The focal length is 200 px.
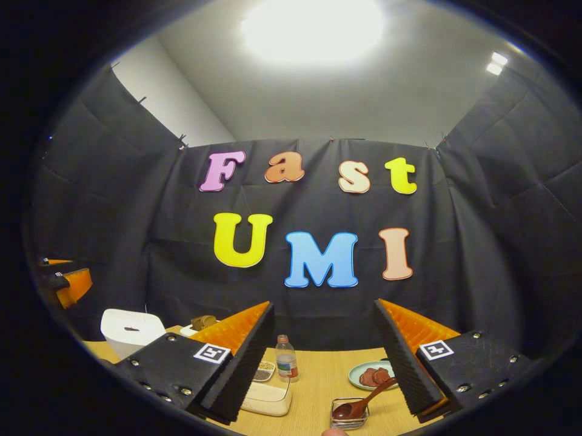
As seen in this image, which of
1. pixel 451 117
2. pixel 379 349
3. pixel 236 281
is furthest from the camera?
pixel 451 117

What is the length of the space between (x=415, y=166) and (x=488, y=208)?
606 millimetres

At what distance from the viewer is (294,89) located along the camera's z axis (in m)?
1.879

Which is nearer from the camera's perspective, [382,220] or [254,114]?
[382,220]

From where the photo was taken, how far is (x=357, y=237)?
2.998 feet

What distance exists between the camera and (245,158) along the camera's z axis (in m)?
1.181

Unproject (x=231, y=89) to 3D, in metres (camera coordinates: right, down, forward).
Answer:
(-0.863, -1.881, 1.913)

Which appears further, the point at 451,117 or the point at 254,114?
the point at 254,114

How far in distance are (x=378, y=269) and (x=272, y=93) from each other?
2.466 m

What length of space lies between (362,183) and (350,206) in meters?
0.178

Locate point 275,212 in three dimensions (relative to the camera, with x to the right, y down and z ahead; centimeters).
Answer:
(-8.1, -3.0, 101.2)

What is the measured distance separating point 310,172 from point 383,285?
2.606ft

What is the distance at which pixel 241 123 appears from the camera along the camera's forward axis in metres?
2.655

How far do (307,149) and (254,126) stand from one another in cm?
203.0

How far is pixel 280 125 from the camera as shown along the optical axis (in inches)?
101.89

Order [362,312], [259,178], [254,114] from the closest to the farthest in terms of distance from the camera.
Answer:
[362,312] < [259,178] < [254,114]

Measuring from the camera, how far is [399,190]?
0.971 meters

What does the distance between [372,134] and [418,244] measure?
2.235m

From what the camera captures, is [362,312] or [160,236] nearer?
[362,312]

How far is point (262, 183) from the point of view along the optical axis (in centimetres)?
109.1

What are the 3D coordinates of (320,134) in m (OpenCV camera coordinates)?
(0.395, -1.421, 2.623)

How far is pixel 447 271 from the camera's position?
0.688 meters

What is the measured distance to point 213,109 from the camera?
236.4 cm
